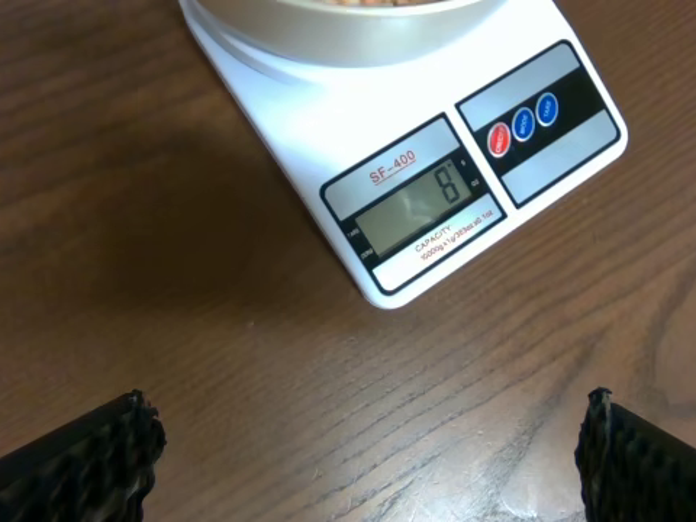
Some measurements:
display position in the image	412,203
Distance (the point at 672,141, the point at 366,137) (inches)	6.5
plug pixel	not in the image
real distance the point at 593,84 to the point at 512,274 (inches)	3.9
